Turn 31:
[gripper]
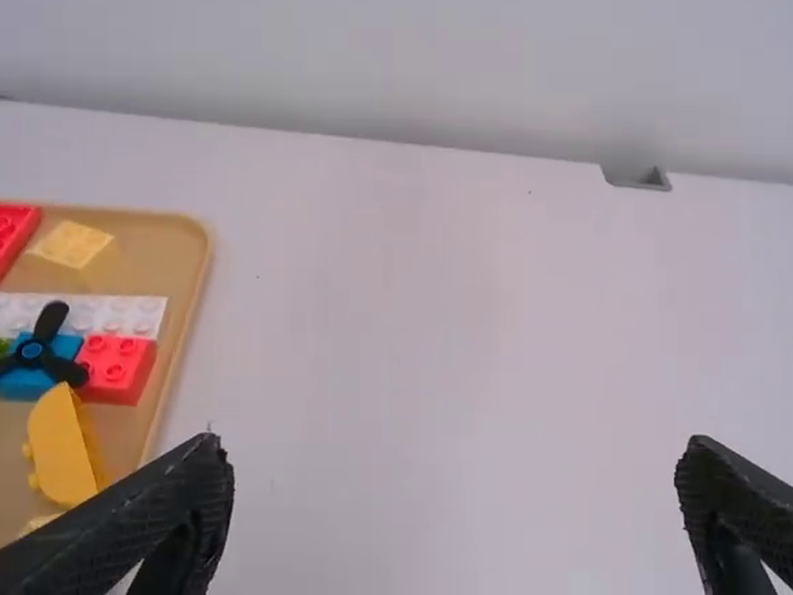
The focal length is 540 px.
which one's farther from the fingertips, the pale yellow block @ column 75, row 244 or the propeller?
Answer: The pale yellow block
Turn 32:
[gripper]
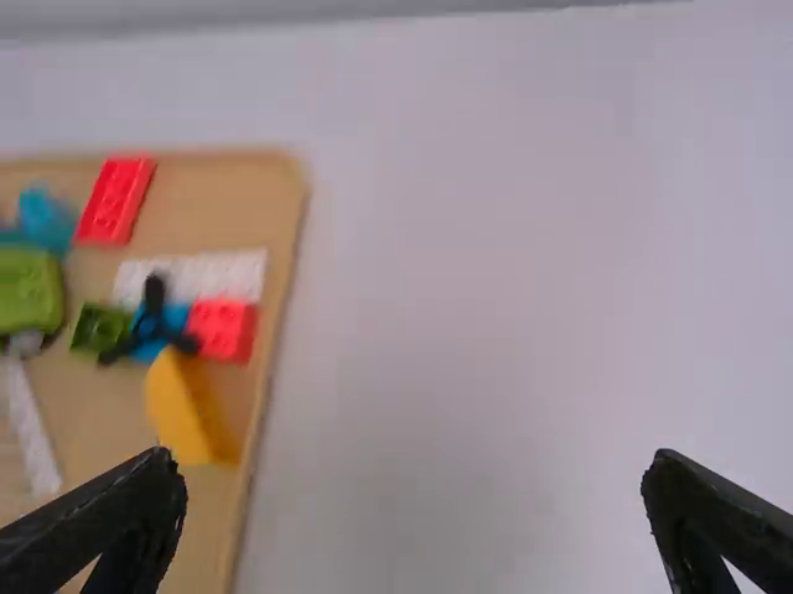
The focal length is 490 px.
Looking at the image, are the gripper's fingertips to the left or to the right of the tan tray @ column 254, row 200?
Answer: Right
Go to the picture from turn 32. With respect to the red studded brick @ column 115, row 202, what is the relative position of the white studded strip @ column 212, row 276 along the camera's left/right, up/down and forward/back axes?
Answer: Right: 7.4 cm, then down: 4.9 cm, then back: 2.8 cm
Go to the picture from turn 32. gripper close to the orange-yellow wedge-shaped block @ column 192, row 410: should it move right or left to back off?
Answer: Right
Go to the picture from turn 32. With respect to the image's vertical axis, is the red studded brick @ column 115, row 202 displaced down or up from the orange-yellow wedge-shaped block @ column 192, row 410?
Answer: Up
